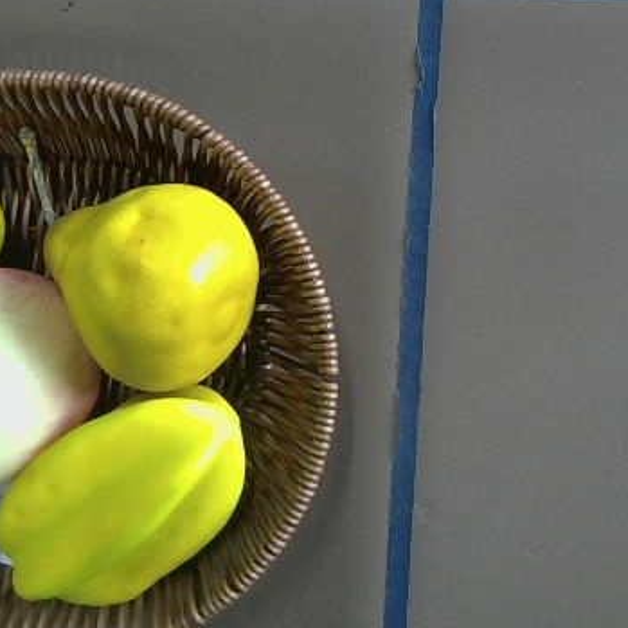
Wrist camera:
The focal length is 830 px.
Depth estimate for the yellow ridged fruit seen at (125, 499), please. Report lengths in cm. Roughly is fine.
It's about 29 centimetres away.

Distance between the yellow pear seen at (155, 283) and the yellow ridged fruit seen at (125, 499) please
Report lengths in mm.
About 81 millimetres, straight-line.

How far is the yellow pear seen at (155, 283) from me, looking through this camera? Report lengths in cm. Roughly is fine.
Close to 28 centimetres.

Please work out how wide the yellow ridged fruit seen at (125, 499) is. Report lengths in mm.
It measures about 66 millimetres.

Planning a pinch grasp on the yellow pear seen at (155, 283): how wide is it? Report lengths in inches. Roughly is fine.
3 inches or so.

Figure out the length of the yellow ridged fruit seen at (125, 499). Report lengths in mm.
Maybe 99 millimetres.

